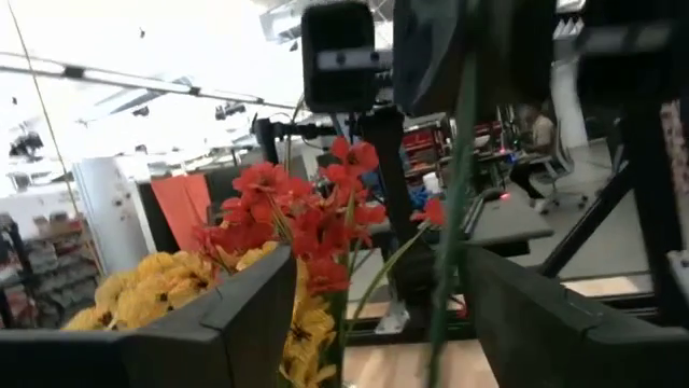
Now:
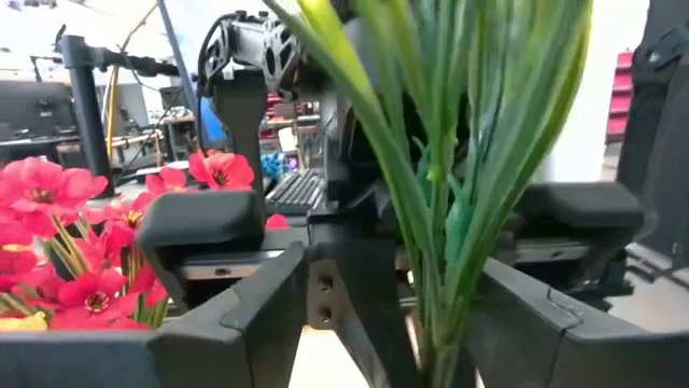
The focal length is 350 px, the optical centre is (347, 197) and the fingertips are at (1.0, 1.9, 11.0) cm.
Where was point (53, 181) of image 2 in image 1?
[268, 172]
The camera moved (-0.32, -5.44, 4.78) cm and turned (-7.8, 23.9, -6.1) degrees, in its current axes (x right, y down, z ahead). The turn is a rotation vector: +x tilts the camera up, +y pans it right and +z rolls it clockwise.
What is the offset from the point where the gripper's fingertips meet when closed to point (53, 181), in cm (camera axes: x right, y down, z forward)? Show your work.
In image 1: (268, 172)
Lens distortion: small
Corrected for the turn = (268, 172) rotated by (7.8, -23.9, 6.1) degrees = (90, 92)
Disparity in y = 92 - 181 = -89 px
Pixels from centre = 92 - 197 = -105 px
Depth = (focal length * move down - pixels from centre * move ahead) / disparity = (350 * (-5.44) - (-105) * 4.78) / (-89) = (-1904 - (-501.9)) / (-89) = -1402.1 / (-89) = 15.8 cm
Right of the camera ≈ -13.5 cm
Down from the camera ≈ -0.7 cm
Offset = (right, down, depth) - fingertips = (-13.5, -0.7, 15.8) - (1.0, 1.9, 11.0) = (-14.5, -2.6, 4.8) cm
Between the fingers? no
